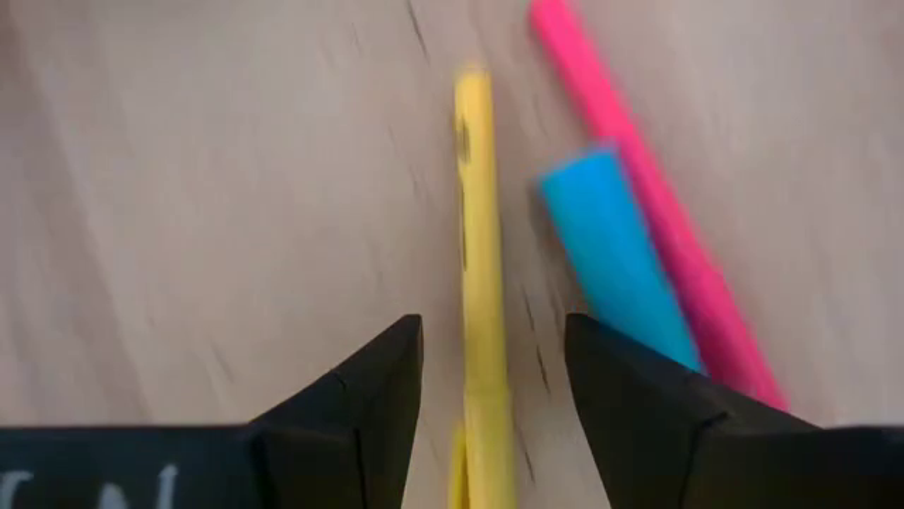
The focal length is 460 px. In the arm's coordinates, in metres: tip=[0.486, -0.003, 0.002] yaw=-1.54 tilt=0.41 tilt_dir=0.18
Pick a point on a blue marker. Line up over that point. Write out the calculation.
Blue marker: pixel (613, 242)
Spot straight below the gripper: (497, 338)
Error right in the image ~ 0.025 m
Error up in the image ~ 0.021 m
Image right, in the arm's axes = (cos(yaw), sin(yaw)) = (cos(-1.54), sin(-1.54)) = (0.031, -1.000)
Image up, in the arm's axes = (-sin(yaw), cos(yaw)) = (1.000, 0.031)
Move = error right * image right + error up * image up = 0.025 * (0.031, -1.000) + 0.021 * (1.000, 0.031) = (0.022, -0.024) m
Goal = tip + move = (0.486, -0.003) + (0.022, -0.024) = (0.508, -0.027) m
Distance to move = sqrt(0.022**2 + (-0.024)**2) = 0.033 m
Lined up before moving (within 0.02 m)? 0.033 >= 0.02, so no
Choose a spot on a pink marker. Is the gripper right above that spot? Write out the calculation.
Pink marker: pixel (664, 232)
Spot straight below the gripper: (497, 338)
Error right in the image ~ 0.039 m
Error up in the image ~ 0.024 m
Image right, in the arm's axes = (cos(yaw), sin(yaw)) = (cos(-1.54), sin(-1.54)) = (0.031, -1.000)
Image up, in the arm's axes = (-sin(yaw), cos(yaw)) = (1.000, 0.031)
Move = error right * image right + error up * image up = 0.039 * (0.031, -1.000) + 0.024 * (1.000, 0.031) = (0.025, -0.038) m
Goal = tip + move = (0.486, -0.003) + (0.025, -0.038) = (0.511, -0.041) m
Distance to move = sqrt(0.025**2 + (-0.038)**2) = 0.045 m
Lined up (within 0.02 m)? 0.045 >= 0.02, so no
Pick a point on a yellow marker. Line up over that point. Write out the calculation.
Yellow marker: pixel (475, 296)
Spot straight below the gripper: (497, 338)
Error right in the image ~ -0.005 m
Error up in the image ~ 0.010 m
Image right, in the arm's axes = (cos(yaw), sin(yaw)) = (cos(-1.54), sin(-1.54)) = (0.031, -1.000)
Image up, in the arm's axes = (-sin(yaw), cos(yaw)) = (1.000, 0.031)
Move = error right * image right + error up * image up = -0.005 * (0.031, -1.000) + 0.010 * (1.000, 0.031) = (0.010, 0.005) m
Goal = tip + move = (0.486, -0.003) + (0.010, 0.005) = (0.496, 0.002) m
Distance to move = sqrt(0.010**2 + 0.005**2) = 0.011 m
Lined up before moving (within 0.02 m)? 0.011 < 0.02, so yes
